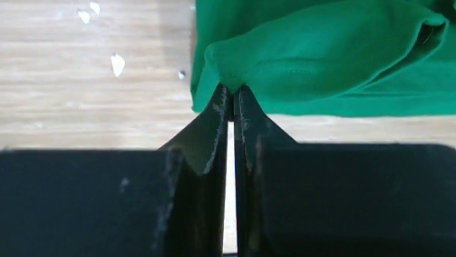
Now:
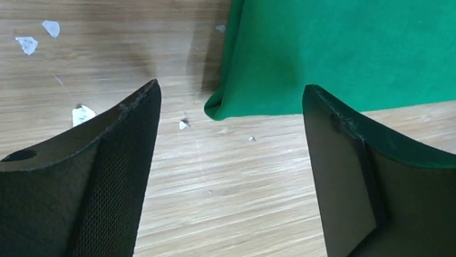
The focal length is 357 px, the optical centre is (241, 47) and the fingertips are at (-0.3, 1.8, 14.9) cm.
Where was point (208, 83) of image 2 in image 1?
[191, 45]
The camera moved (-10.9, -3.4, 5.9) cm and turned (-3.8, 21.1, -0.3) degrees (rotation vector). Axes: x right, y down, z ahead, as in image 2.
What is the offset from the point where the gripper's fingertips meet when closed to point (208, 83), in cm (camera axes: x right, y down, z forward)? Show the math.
In image 1: (191, 45)
Lens distortion: small
Corrected for the turn = (191, 45) rotated by (3.8, -21.1, 0.3) degrees = (42, 18)
Shift in x = 42 - 208 = -166 px
Pixels from centre = 42 - 241 = -199 px
Depth = (focal length * move right - pixels from centre * move ahead) / shift = (357 * (-10.9) - (-199) * 5.9) / (-166) = (-3891.3 - (-1174.1)) / (-166) = -2717.2 / (-166) = 16.4 cm
Right of the camera = (x - centre x) * depth / focal length = (208 - 241) * 16.4 / 357 = -1.5 cm
Down from the camera = (y - centre y) * depth / focal length = (83 - 47) * 16.4 / 357 = 1.7 cm
From the fingertips = (right, down, depth) - fingertips = (-1.5, 1.7, 16.4) - (-0.3, 1.8, 14.9) = (-1.2, -0.1, 1.5) cm
Would the fingertips close on that exact spot? maybe
